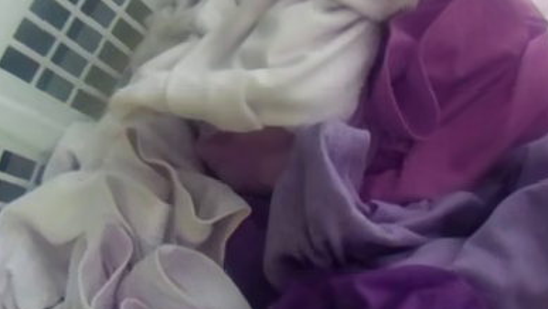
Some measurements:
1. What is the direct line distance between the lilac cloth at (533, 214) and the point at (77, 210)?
27.8 cm
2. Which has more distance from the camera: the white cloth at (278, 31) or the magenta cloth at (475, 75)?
the magenta cloth
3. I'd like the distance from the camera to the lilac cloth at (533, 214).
23.6 cm
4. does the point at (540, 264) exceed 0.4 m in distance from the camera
no
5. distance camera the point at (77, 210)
30.3 cm
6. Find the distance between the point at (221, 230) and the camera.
27.6 cm
